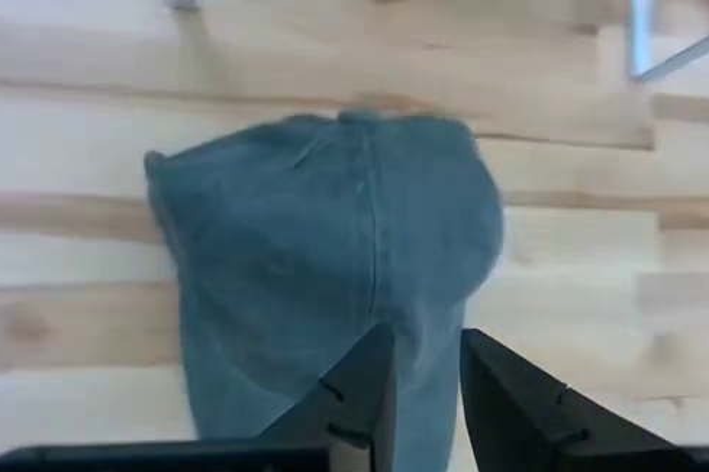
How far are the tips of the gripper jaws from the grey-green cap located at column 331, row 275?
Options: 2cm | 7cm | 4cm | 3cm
7cm
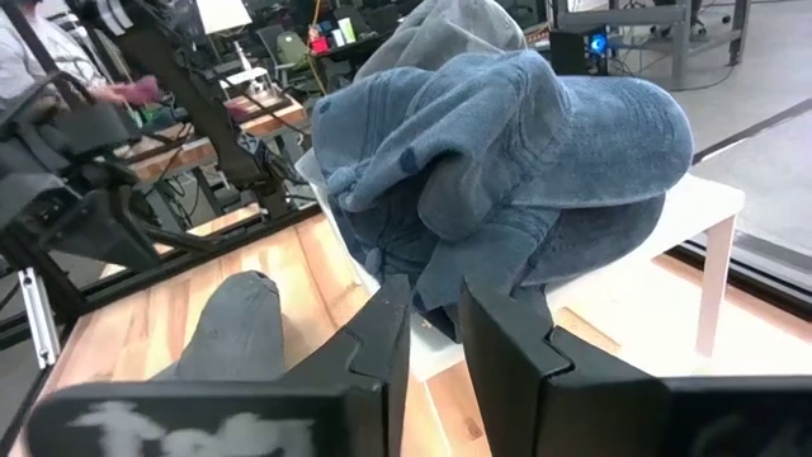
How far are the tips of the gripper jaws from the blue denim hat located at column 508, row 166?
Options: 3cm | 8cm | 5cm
8cm
